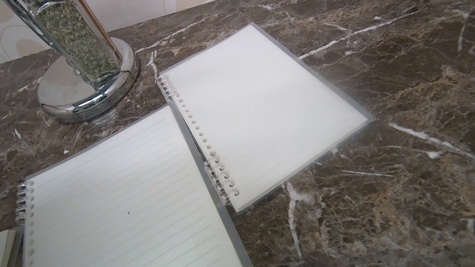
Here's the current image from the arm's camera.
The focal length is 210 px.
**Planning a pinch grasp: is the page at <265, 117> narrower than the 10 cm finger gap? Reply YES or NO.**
NO

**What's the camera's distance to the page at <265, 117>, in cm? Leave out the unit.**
22.5

